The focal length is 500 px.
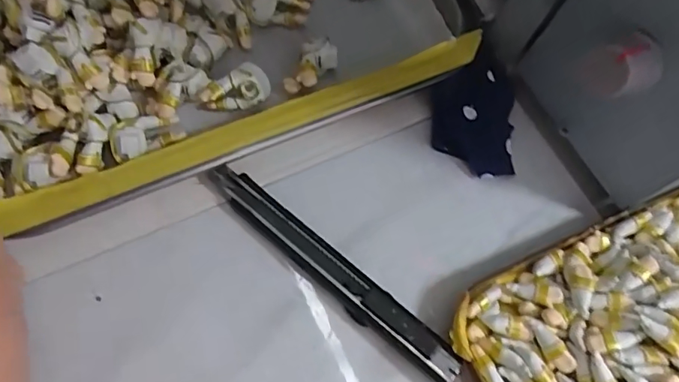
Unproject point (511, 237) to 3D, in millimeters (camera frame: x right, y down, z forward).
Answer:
(80, 22, 231)

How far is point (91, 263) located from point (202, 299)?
0.049 m

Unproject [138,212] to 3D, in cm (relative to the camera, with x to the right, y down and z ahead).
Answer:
(-8.7, 0.9, 21.3)

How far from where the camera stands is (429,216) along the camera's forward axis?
0.767 feet

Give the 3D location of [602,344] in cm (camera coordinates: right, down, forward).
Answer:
(10.1, 5.9, 19.1)

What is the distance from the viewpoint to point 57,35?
0.675 ft

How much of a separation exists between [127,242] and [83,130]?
0.166ft

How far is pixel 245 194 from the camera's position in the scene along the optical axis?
0.220 metres

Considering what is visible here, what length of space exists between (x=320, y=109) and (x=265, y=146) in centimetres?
3.0

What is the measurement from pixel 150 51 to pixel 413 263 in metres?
0.151

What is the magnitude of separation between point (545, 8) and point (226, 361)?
20.6 centimetres

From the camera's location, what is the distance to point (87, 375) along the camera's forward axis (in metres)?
0.186

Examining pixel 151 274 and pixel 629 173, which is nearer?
pixel 151 274

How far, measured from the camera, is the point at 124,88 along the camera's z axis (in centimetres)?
22.3

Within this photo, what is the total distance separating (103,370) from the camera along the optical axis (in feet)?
0.618

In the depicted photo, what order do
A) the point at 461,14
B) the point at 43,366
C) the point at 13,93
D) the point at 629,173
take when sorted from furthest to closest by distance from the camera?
the point at 461,14
the point at 629,173
the point at 13,93
the point at 43,366

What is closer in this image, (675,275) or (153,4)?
(675,275)

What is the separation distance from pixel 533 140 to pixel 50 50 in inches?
8.88

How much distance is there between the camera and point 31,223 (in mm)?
189

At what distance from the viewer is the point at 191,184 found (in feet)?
0.736

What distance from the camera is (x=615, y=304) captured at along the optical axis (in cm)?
20.1

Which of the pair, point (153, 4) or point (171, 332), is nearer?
point (171, 332)

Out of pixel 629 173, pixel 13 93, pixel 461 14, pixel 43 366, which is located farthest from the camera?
pixel 461 14
